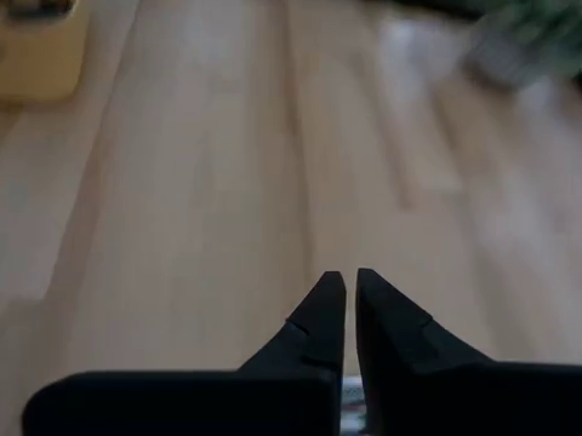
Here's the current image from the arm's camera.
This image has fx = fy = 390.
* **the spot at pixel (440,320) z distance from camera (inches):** 9.4
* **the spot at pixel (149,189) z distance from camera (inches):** 9.5
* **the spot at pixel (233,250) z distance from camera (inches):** 9.1
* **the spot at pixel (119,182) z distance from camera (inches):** 9.4
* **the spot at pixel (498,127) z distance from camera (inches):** 15.2
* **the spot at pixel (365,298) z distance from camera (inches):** 3.3
